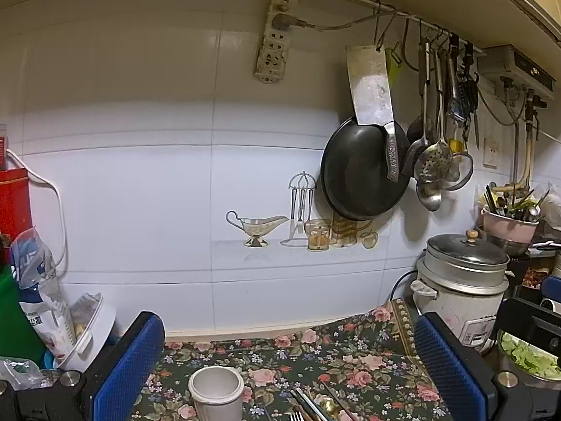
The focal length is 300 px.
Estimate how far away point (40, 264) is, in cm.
41.0
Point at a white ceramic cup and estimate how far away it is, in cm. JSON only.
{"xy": [216, 387], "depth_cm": 46.7}
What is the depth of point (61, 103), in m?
0.445
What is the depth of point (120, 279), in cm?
57.9
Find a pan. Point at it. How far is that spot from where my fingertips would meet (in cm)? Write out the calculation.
Where the fingertips would meet: pixel (288, 307), depth ≈ 13.1 cm
Pan: pixel (357, 188), depth ≈ 60.3 cm
Forward = object depth - fingertip depth = 60.3 - 13.1 = 47.2 cm
Right of the fingertips ≈ 14.0 cm
Down from the fingertips ≈ -11.8 cm
Distance = √(forward² + right² + down²) = √(47.2² + 14.0² + (-11.8)²) = 50.6 cm
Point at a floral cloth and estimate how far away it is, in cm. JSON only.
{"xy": [387, 392], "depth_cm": 53.1}
